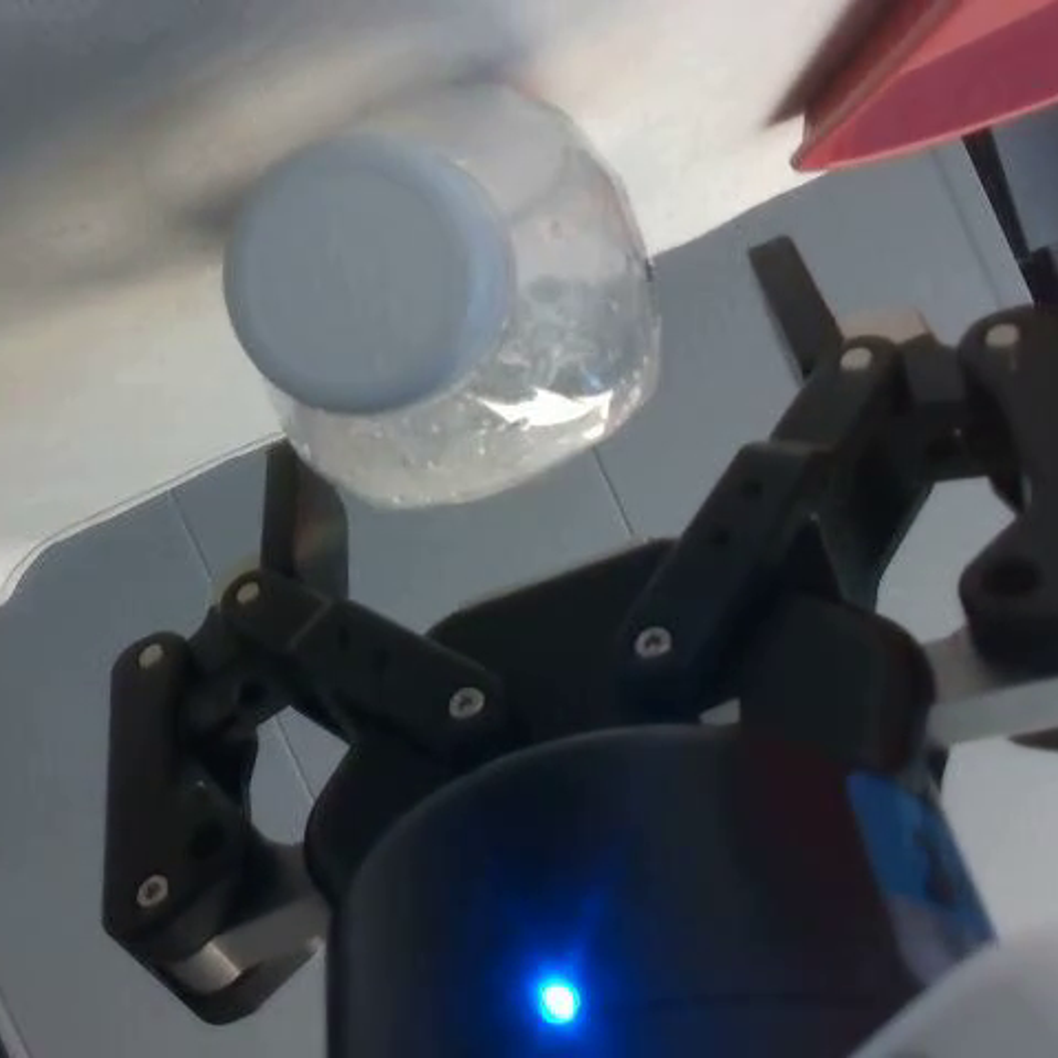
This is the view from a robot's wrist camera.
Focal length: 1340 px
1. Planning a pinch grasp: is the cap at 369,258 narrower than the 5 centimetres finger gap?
Yes
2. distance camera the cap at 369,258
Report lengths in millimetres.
About 150 millimetres
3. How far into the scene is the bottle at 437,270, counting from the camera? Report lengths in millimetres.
About 149 millimetres
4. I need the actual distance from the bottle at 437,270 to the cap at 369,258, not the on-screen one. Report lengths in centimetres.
About 0.8 centimetres
